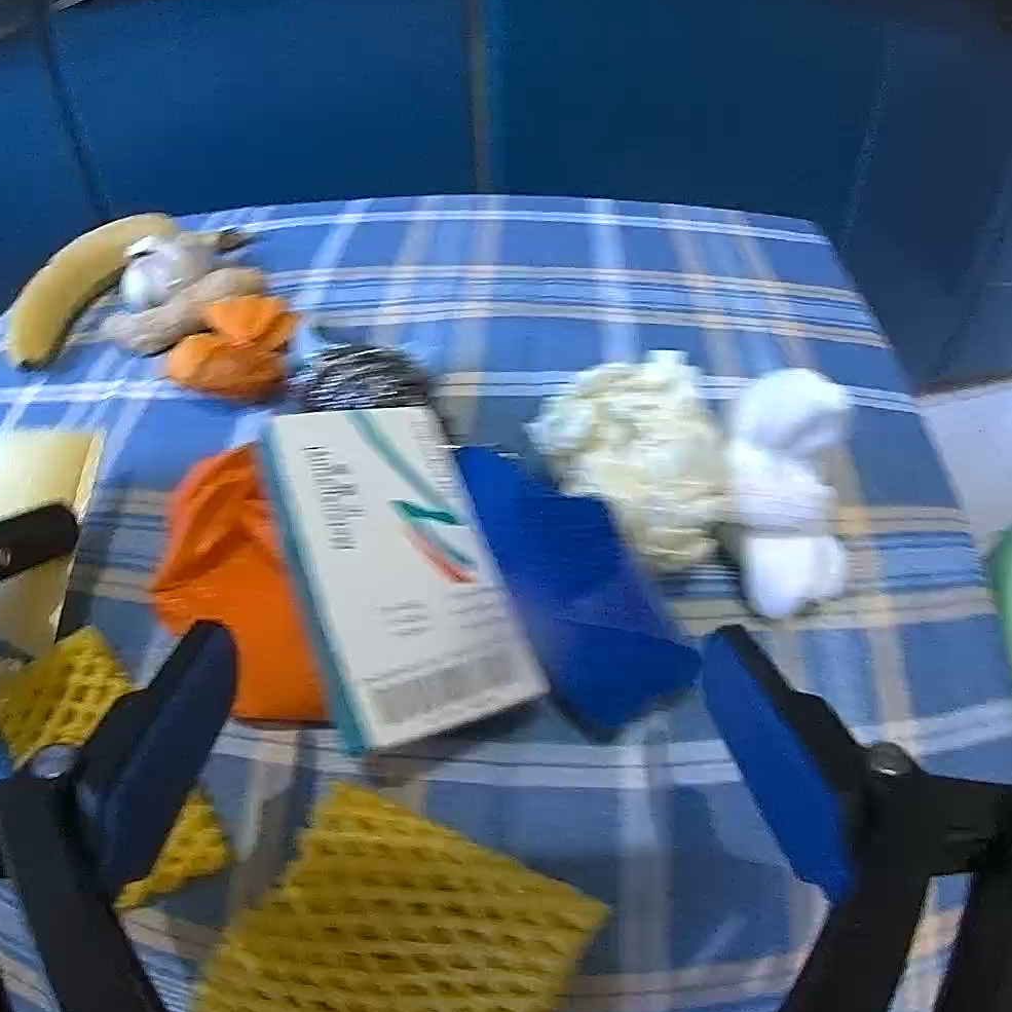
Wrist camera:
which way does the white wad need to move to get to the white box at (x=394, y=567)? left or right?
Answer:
left
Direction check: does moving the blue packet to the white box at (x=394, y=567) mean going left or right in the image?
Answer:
left
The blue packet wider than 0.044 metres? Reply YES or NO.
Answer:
NO
